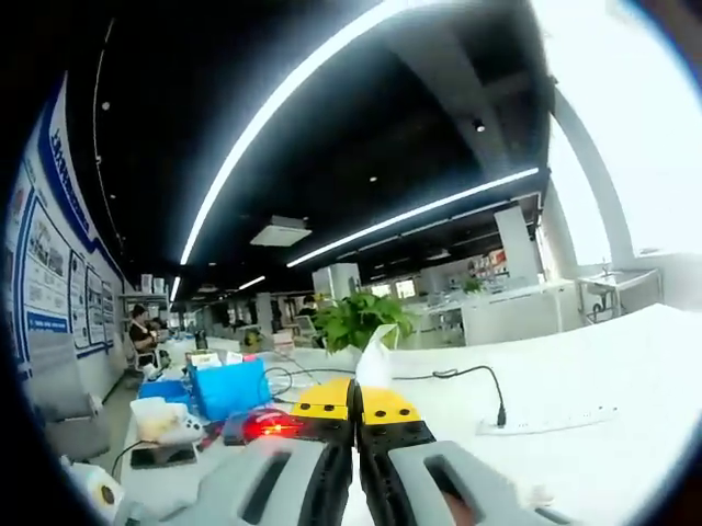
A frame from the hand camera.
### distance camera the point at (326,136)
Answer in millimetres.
2199 millimetres

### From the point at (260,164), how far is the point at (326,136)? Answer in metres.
0.895 metres

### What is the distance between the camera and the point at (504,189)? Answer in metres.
3.718 metres

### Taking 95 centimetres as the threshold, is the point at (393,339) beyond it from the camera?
no

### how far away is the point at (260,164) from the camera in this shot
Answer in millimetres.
2414 millimetres

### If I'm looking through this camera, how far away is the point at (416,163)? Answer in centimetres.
284.3 centimetres

